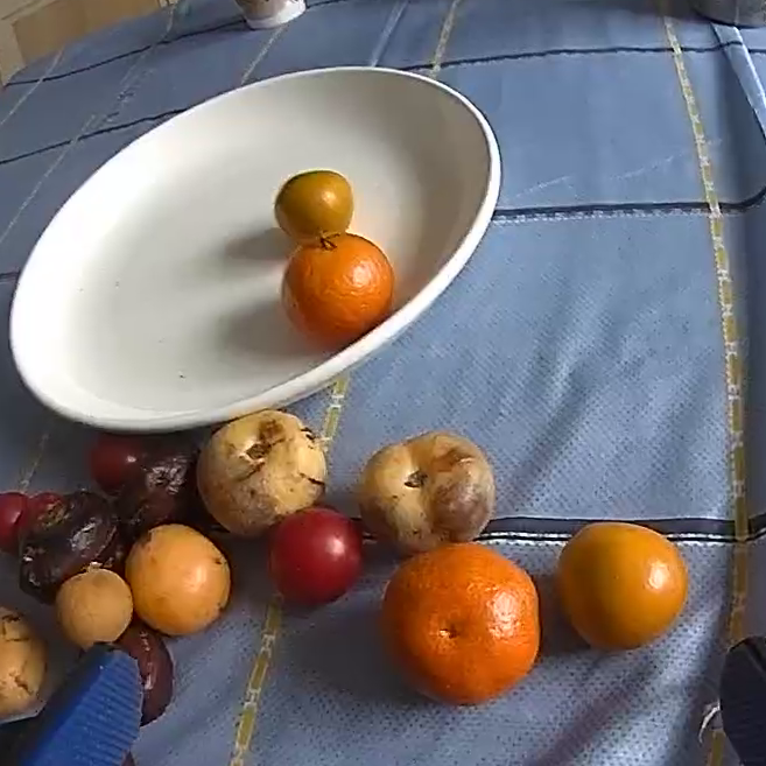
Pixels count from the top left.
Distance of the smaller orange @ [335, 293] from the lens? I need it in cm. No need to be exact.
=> 27 centimetres.
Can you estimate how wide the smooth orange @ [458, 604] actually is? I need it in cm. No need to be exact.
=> 4 centimetres.
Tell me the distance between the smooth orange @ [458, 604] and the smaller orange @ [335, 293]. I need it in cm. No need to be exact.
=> 13 centimetres.
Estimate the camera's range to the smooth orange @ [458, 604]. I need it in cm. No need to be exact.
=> 19 centimetres.
